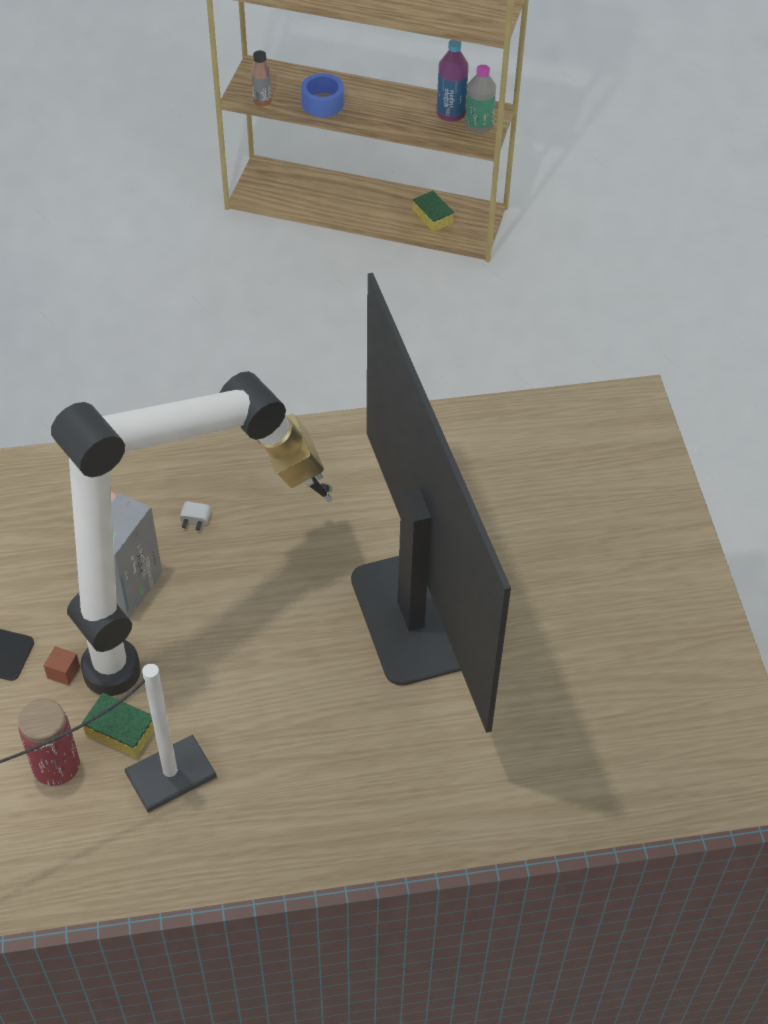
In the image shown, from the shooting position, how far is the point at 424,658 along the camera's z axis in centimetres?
231.7

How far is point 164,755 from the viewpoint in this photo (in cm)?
214.0

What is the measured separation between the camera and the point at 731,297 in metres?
3.827

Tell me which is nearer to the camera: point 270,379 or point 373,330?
point 373,330

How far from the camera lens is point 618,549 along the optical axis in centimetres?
245.4

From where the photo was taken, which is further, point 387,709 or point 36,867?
point 387,709

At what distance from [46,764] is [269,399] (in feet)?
1.899

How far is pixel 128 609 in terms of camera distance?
2.347m

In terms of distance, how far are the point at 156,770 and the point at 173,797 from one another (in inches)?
1.82

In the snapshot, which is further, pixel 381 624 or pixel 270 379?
pixel 270 379

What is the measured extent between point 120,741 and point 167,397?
1.526 m

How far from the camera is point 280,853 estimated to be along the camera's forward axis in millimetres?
2138

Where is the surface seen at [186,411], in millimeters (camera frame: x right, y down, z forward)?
(-251, -128, 2010)

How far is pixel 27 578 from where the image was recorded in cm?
240.7

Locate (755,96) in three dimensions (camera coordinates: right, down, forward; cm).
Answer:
(100.8, -112.7, 429.5)

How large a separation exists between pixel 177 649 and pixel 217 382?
1399 millimetres

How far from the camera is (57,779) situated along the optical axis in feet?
7.138
